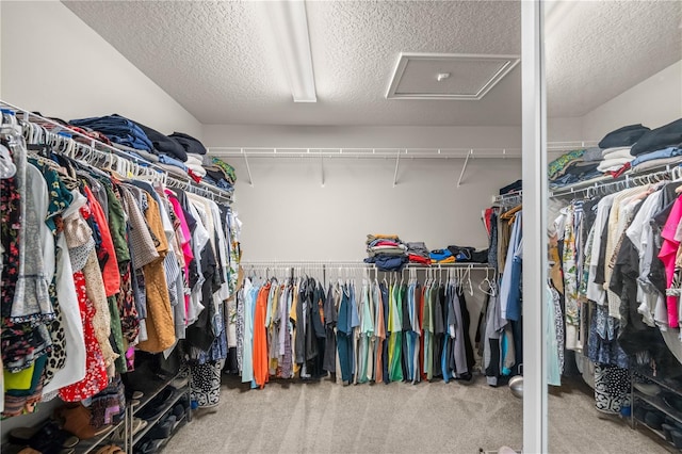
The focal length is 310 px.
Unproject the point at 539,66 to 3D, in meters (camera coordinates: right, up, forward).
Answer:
(0.39, 0.31, 0.60)

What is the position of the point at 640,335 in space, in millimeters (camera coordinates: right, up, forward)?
(411, -148, 420)

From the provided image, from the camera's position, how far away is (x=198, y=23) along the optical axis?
5.57ft

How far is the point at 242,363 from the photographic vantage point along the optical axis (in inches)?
105

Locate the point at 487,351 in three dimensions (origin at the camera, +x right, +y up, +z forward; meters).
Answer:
(1.29, -1.09, 2.70)

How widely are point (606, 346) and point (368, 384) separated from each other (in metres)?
2.61

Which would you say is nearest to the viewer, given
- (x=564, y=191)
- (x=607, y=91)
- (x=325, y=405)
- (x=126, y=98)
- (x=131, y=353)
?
(x=607, y=91)

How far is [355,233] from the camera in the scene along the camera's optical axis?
10.8 feet

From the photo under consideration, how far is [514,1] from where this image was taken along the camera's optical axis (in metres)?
1.51

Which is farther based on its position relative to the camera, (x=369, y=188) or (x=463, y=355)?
(x=369, y=188)

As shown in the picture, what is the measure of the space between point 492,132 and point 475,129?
18 cm

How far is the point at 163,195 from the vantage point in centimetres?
156

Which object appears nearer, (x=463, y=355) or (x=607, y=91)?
(x=607, y=91)

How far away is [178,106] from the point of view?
2713 millimetres

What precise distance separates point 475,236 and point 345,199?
1460 millimetres

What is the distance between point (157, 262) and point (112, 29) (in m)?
1.43

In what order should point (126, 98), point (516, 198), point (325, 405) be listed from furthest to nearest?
point (516, 198), point (325, 405), point (126, 98)

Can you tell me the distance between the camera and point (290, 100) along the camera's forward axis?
2.66 m

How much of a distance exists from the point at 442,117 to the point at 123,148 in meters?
2.69

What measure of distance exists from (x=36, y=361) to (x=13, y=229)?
14.5 inches

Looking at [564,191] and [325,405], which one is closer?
[564,191]

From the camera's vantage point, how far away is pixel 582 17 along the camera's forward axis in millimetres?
506

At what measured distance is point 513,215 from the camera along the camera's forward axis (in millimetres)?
2666
